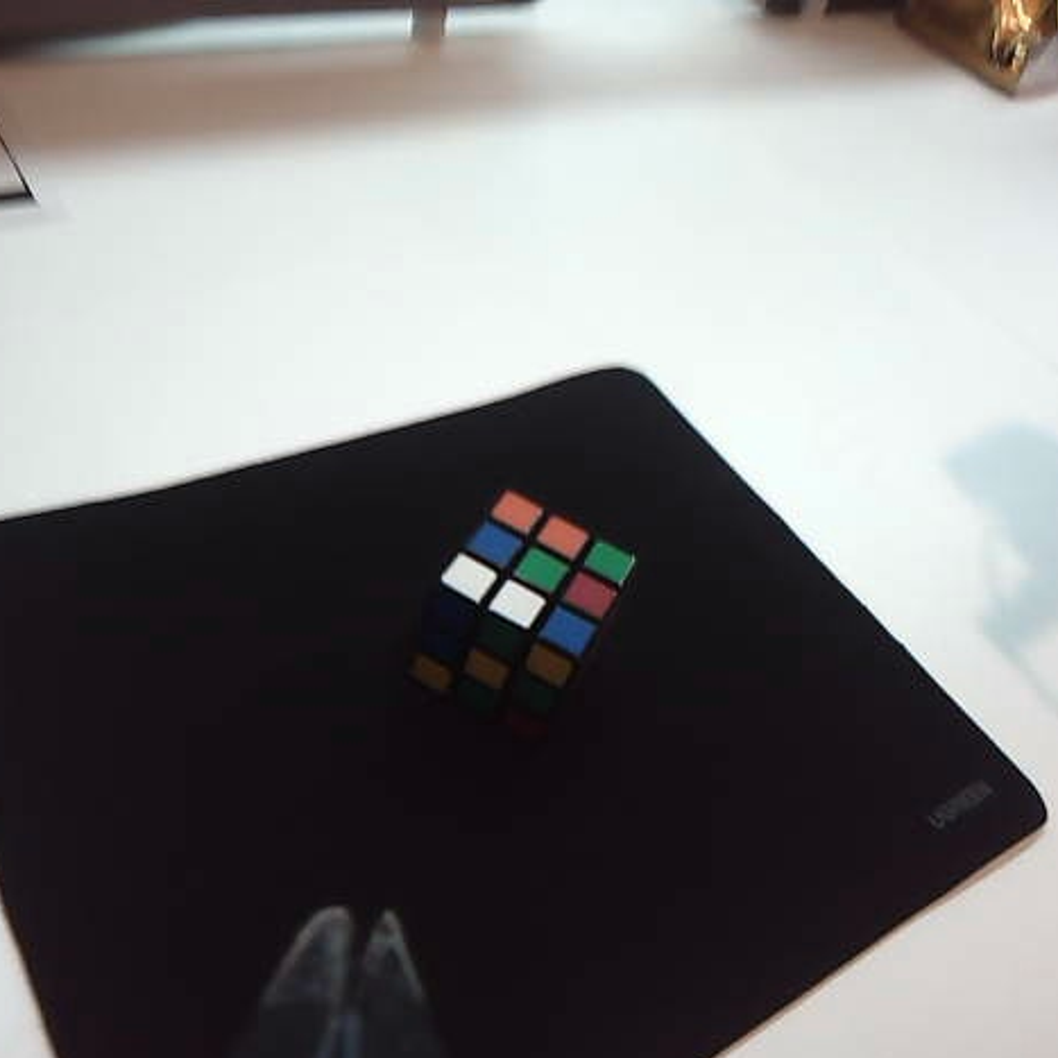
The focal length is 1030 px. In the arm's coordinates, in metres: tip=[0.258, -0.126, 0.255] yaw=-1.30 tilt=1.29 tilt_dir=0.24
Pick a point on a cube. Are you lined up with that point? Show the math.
Cube: at (522, 601)
Going straight down, the gripper lands: below the picture
Offset right in the picture ≈ 0.054 m
Offset up in the picture ≈ 0.197 m
Picture right, in the arm's axes = (cos(yaw), sin(yaw)) = (cos(-1.30), sin(-1.30)) = (0.267, -0.964)
Picture up, in the arm's axes = (-sin(yaw), cos(yaw)) = (0.964, 0.267)
Move = offset right × picture right + offset up × picture up = 0.054 × (0.267, -0.964) + 0.197 × (0.964, 0.267) = (0.204, 0.001) m
Target = tip + move = (0.258, -0.126) + (0.204, 0.001) = (0.462, -0.125) m
Length of the move = √(0.204² + 0.001²) = 0.204 m
Lined up (within 0.02 m)? 0.204 ≥ 0.02, so no
